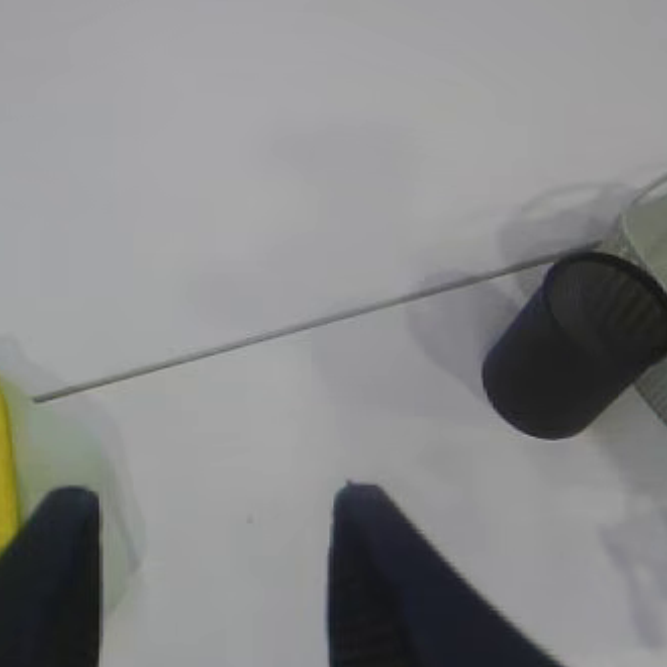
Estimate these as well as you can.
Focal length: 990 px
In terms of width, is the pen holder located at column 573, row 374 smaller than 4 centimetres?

nope

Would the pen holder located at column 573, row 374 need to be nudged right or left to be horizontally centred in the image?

left

